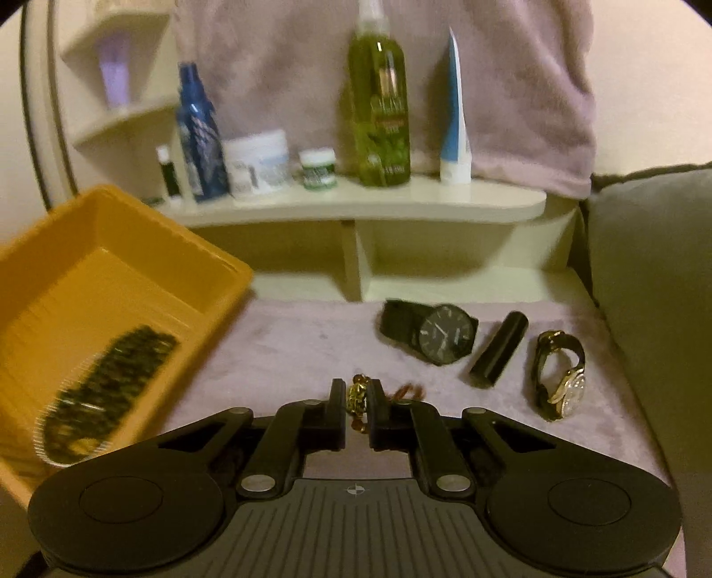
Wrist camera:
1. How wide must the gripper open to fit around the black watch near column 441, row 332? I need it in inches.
About 1.3 in
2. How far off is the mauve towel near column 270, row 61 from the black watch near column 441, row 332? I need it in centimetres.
About 28.7 cm
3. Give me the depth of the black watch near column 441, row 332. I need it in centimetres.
About 22.1 cm
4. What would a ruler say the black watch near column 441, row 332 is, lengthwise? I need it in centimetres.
About 6.9 cm
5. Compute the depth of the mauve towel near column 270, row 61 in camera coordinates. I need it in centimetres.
About 24.7 cm
